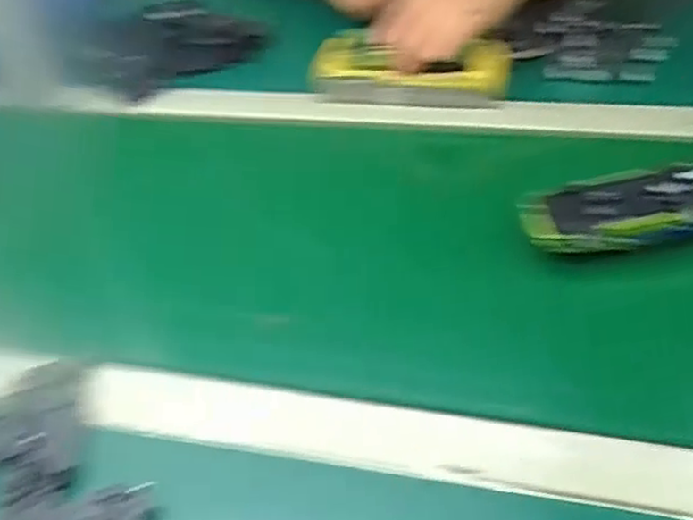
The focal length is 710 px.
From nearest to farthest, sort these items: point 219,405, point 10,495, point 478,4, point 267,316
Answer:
point 10,495 → point 219,405 → point 478,4 → point 267,316

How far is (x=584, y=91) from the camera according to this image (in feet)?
2.125

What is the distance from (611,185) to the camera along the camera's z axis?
0.519m

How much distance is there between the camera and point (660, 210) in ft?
1.645

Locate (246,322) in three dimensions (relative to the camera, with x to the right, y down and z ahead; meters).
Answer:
(-0.100, 0.062, 0.714)

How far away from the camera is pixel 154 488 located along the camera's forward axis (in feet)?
1.340

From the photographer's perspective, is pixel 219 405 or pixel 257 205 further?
pixel 257 205

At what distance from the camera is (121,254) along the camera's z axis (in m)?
0.690

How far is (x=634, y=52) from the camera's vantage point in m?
0.694

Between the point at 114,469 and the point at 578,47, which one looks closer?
the point at 114,469

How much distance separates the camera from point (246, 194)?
729 millimetres

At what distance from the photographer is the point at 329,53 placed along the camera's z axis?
0.689 m

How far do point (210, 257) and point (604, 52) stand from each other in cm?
43.5

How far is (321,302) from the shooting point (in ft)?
2.353

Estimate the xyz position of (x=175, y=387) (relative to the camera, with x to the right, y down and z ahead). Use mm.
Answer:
(-112, 83, 466)

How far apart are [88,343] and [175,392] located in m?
0.243

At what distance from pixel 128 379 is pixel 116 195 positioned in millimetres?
281

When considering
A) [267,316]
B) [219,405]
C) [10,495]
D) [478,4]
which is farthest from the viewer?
[267,316]

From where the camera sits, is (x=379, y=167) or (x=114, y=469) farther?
(x=379, y=167)

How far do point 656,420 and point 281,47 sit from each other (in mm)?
534

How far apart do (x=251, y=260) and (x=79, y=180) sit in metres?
0.180

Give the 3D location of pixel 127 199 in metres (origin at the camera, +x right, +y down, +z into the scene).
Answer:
(-0.213, -0.059, 0.695)

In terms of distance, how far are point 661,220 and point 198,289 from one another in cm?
42.9
